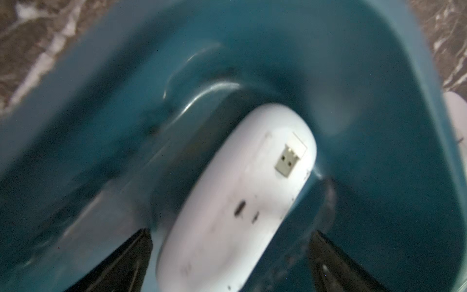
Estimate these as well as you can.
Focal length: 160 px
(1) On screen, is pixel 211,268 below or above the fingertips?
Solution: below
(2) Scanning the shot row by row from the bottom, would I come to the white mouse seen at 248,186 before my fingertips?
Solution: no
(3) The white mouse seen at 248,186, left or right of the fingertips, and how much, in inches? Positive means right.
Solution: +0.4
